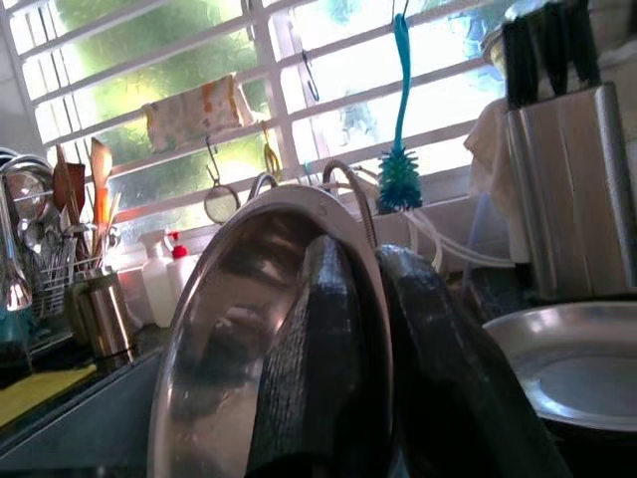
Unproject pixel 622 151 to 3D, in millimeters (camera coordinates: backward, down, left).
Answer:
(-383, -85, -298)

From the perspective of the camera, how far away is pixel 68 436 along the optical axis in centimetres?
52.6

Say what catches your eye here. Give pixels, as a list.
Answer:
- bowl (240, 330)

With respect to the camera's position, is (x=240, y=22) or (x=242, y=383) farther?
(x=240, y=22)

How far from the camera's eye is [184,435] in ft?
0.529

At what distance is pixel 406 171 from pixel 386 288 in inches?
19.81

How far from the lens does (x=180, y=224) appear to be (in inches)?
33.75

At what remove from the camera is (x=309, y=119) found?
763 millimetres

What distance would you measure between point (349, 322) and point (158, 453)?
0.133 meters

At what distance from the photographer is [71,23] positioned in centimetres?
90.7

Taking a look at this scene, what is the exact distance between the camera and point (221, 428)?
0.166 m

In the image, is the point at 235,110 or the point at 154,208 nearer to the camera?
the point at 235,110

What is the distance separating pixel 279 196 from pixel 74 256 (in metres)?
0.819

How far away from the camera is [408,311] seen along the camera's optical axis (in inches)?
2.65

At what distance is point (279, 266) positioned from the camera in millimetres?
164

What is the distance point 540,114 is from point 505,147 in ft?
0.264

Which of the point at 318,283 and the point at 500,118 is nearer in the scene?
the point at 318,283

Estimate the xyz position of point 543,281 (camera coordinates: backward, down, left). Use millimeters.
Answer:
(-429, 46, -246)
